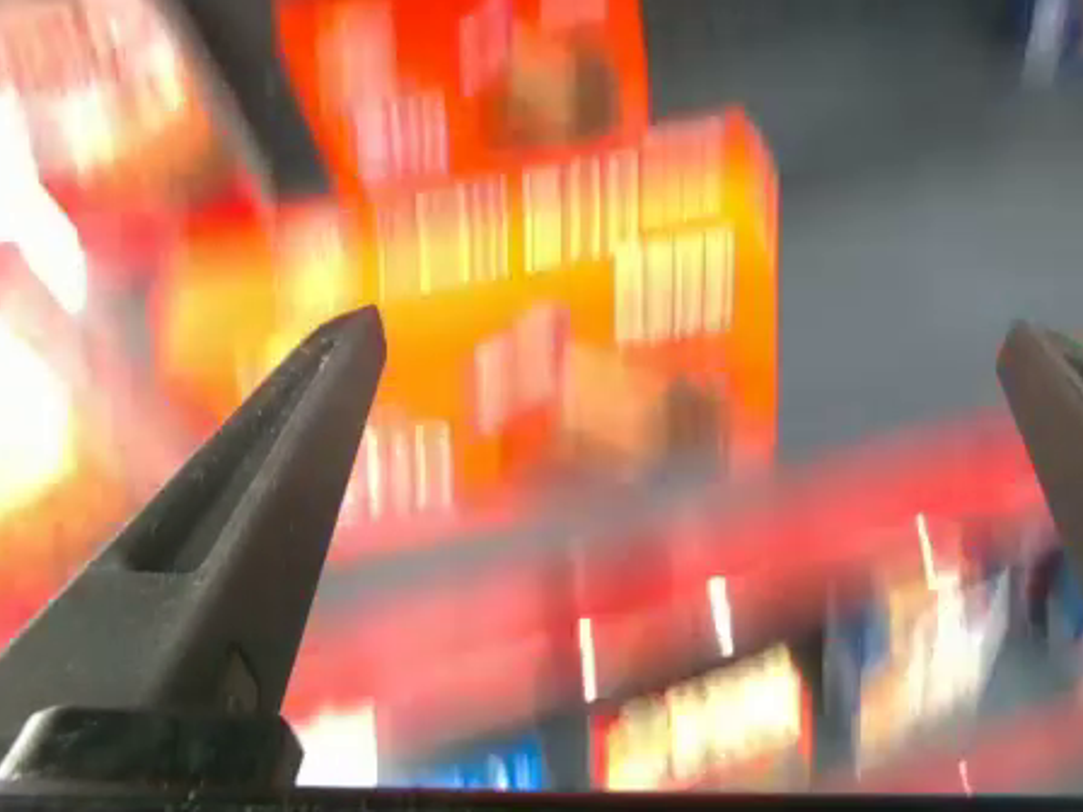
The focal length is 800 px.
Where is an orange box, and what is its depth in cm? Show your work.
Pixel: (465, 51)
Edges: (296, 87), (640, 34)
Apparent size = √((640 - 296)² + (87 - 34)²) = 348 px
Actual size ≈ 17.3 cm
Depth = focal length × actual size / apparent size = 800 × 17.3 / 348 = 39.8 cm
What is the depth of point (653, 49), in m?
0.460
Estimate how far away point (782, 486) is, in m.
0.273
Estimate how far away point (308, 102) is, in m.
0.388
